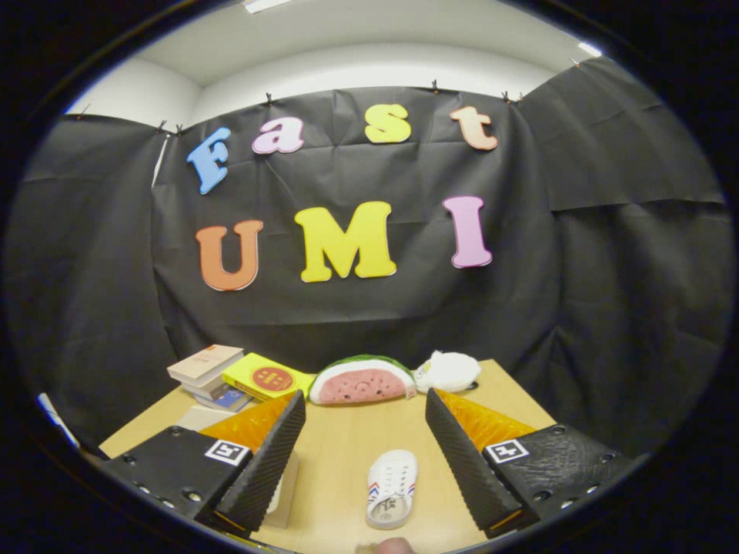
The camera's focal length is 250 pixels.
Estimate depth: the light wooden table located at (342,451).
16.1 inches
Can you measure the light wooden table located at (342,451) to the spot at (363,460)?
2.3 inches
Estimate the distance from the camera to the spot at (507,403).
20.0 inches
